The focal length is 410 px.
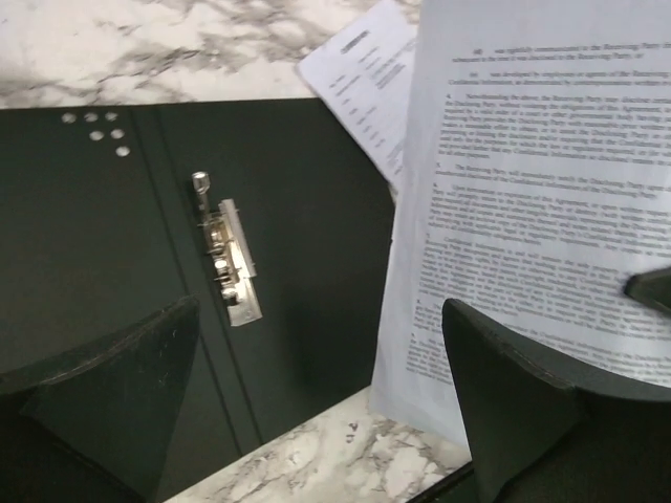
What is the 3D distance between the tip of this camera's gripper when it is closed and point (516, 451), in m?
0.079

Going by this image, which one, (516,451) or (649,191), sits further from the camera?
(649,191)

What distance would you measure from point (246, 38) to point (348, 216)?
20.8 cm

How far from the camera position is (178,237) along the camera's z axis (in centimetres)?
34.1

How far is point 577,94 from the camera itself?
222 mm

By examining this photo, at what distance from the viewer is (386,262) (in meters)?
0.458

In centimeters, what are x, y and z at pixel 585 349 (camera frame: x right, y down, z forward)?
(14.2, 5.4, 23.4)

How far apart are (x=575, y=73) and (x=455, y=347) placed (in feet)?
0.594

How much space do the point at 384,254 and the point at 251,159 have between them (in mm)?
175

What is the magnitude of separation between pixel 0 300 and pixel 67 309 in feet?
0.127

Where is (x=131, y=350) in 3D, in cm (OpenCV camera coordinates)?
(-5.1, 2.3, 10.0)

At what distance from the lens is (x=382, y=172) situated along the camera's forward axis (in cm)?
48.0

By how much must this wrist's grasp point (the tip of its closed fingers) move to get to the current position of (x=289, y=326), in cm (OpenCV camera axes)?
(-3.9, 4.6, 23.2)

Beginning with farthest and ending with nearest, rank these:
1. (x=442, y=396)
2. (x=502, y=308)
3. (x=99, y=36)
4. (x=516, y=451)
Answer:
(x=99, y=36)
(x=442, y=396)
(x=502, y=308)
(x=516, y=451)

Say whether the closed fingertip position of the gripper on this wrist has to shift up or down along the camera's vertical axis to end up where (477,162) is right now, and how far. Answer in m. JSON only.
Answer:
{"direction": "up", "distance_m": 0.076}

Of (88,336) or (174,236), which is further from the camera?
(174,236)

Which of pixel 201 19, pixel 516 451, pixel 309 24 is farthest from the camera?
pixel 309 24

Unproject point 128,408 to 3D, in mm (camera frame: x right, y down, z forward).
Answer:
(-51, 37, 99)

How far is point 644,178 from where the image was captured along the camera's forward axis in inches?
8.37

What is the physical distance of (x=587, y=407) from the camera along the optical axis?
6.3 cm

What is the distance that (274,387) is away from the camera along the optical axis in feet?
1.188

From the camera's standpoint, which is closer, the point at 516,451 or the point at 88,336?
the point at 516,451

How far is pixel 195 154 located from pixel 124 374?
0.300 m

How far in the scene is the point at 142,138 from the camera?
1.112 ft

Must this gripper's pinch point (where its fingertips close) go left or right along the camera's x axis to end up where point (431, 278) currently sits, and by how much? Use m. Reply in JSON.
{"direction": "right", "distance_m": 0.068}

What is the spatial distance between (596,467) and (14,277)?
339 millimetres

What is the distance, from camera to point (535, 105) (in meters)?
0.232
